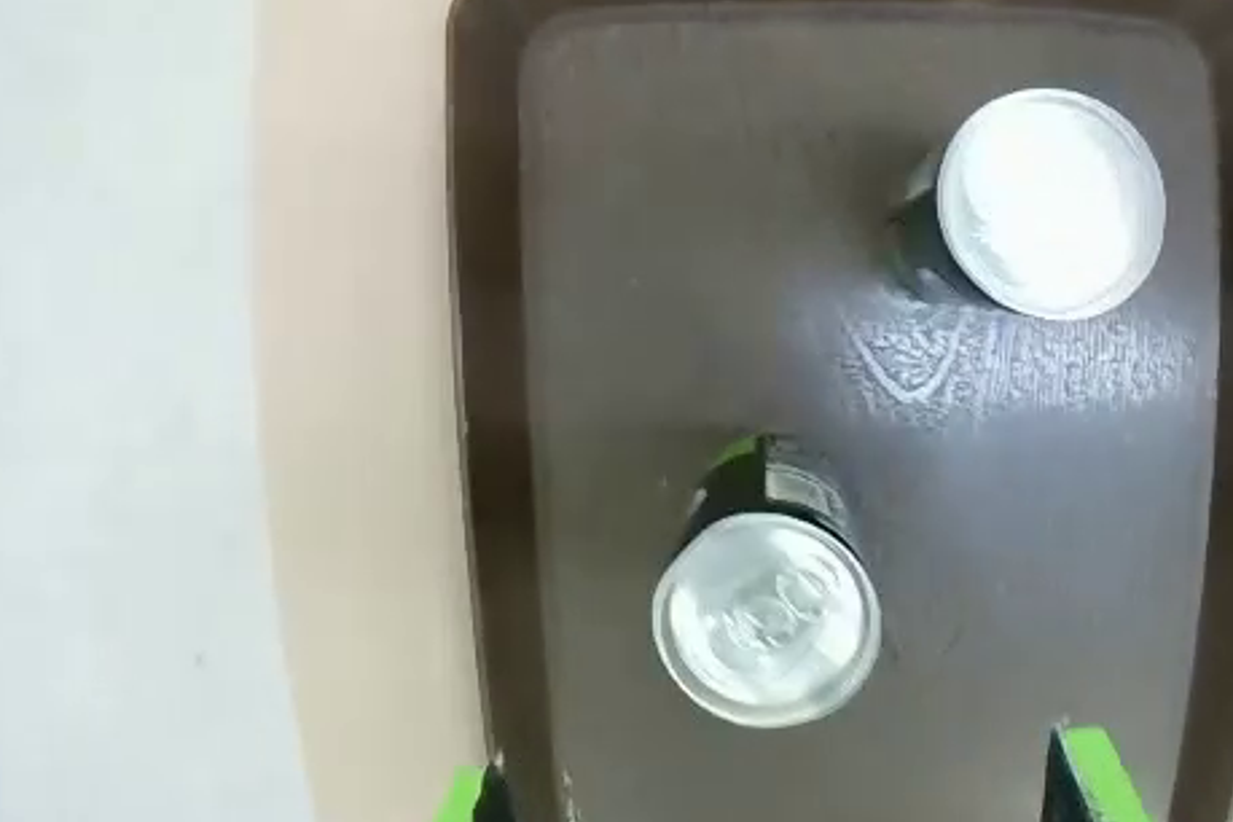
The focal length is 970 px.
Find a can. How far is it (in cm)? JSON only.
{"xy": [766, 613], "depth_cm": 22.5}
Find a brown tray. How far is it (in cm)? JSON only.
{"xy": [689, 143], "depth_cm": 30.9}
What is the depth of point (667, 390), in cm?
32.9
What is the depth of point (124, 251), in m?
0.319
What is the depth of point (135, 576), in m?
0.352
